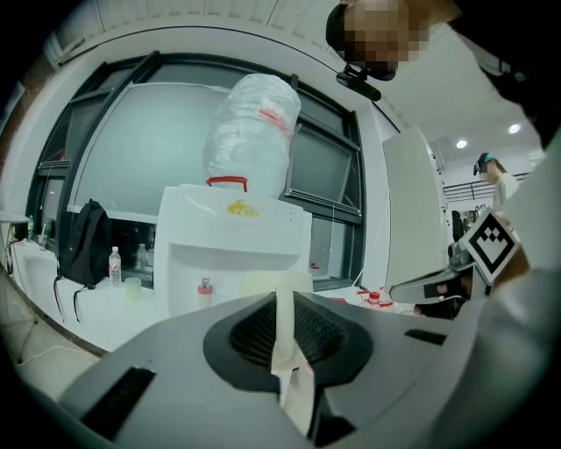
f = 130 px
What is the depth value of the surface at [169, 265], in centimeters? 17.2cm
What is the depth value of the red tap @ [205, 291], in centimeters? 17.2cm
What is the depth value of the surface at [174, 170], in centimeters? 67.6cm
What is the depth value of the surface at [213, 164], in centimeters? 25.0cm
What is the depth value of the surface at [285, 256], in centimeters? 25.4cm
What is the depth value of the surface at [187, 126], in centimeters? 69.5cm
